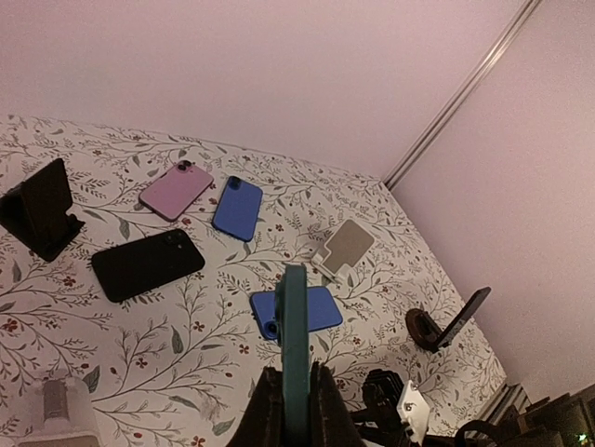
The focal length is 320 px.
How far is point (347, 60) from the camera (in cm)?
61.8
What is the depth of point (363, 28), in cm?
56.6
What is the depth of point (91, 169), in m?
0.426
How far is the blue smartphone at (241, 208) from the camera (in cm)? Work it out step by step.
Physical span ~ 7.1 cm
Endpoints: (220, 201), (258, 215)
Span in pixels = sqrt((258 - 220)**2 + (215 - 201)**2) = 40 px
Distance from the camera = focal length * physical span / span in pixels = 320 * 7.1 / 40 = 56.8 cm
